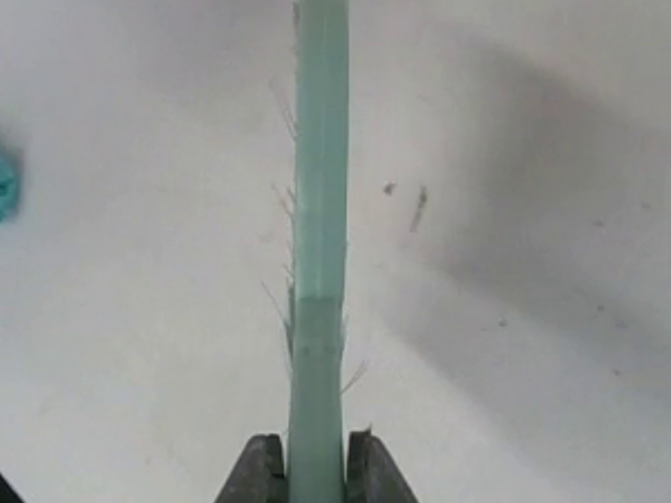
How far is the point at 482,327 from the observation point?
0.347 m

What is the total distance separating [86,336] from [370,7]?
8.15 inches

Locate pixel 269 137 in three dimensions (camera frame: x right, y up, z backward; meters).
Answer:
(-0.030, 0.049, -0.416)

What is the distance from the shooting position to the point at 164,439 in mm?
428

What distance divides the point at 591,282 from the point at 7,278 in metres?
0.318

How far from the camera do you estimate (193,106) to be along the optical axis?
17.55 inches

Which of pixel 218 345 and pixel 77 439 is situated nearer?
pixel 218 345

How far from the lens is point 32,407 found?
1.584 ft

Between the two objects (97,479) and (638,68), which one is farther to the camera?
(97,479)

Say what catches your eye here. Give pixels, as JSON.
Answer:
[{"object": "green hand brush", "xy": [316, 222]}]

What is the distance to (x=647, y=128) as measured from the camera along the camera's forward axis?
12.74 inches

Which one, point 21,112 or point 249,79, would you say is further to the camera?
point 21,112

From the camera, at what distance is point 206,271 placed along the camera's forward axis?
42.7cm

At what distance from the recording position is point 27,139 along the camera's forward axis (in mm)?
513

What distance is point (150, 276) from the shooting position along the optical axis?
1.464ft

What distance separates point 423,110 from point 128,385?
190 mm

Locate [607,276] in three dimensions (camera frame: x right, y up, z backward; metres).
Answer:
(0.090, -0.008, -0.324)

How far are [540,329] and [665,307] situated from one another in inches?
1.72
